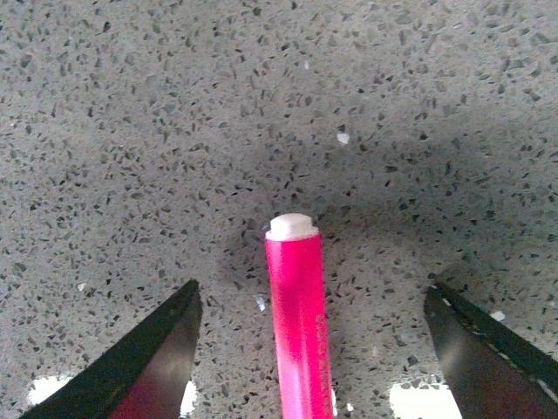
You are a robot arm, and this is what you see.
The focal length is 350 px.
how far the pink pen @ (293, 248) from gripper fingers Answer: Around 1.6 centimetres.
